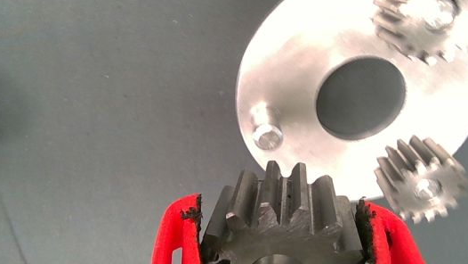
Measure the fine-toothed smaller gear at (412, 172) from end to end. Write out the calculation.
Actual size ≈ 4.5 cm
Opposite edges: (387, 147), (447, 207)
Apparent size = √((447 - 387)² + (207 - 147)²) = 85 px
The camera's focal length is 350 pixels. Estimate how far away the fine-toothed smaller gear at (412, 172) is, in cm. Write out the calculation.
Depth = focal length · actual size / apparent size = 350 · 4.5 / 85 = 18.5 cm
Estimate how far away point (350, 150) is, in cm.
20.5
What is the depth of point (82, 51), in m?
0.187
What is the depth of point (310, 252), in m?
0.080
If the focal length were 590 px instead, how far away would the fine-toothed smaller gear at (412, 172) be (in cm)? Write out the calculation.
Depth = focal length · actual size / apparent size = 590 · 4.5 / 85 = 31.2 cm
